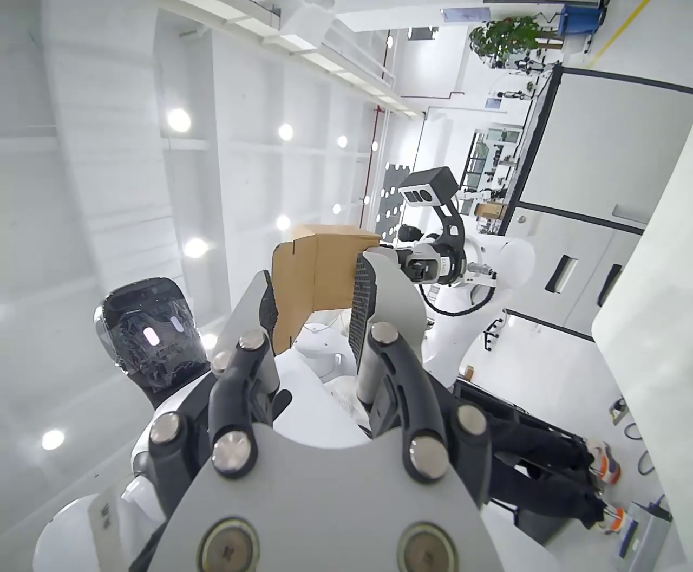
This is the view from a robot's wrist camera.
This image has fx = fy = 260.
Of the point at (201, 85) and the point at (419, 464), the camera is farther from the point at (201, 85).
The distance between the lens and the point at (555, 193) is 0.7 meters.
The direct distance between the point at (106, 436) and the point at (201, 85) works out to 5.2 meters.
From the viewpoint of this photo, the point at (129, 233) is 3.3 meters away.
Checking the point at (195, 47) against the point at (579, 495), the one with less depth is the point at (579, 495).
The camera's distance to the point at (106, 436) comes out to 3.7 meters.
